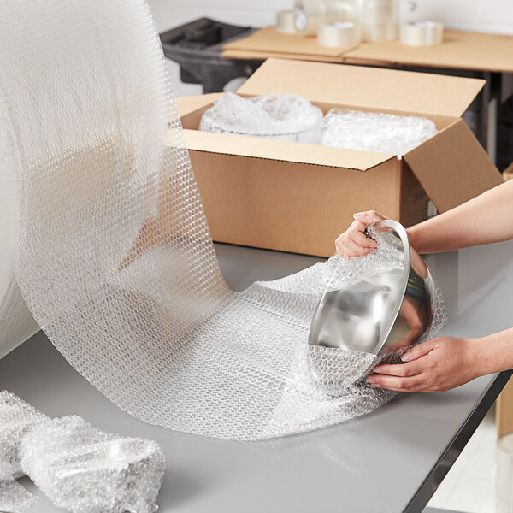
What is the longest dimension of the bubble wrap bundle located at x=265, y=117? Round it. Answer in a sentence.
I'd guess 0.2 m.
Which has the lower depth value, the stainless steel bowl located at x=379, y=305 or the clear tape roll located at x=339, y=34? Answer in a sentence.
The stainless steel bowl is nearer.
